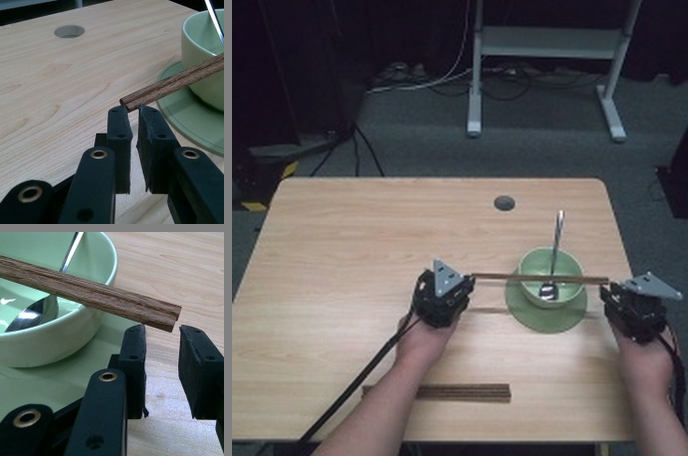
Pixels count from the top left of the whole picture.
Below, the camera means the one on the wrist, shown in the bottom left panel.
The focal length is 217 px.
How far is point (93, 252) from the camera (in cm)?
16.7
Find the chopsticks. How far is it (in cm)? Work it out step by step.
Position in the image: (58, 284)
Edges: (52, 294), (58, 271)
Size in the image = √((58 − 52)² + (294 − 271)²) = 24 px
True size ≈ 1.1 cm
Depth = focal length × true size ÷ size in the image = 217 × 1.1 ÷ 24 = 9.9 cm
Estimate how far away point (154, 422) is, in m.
0.14
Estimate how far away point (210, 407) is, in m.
0.08
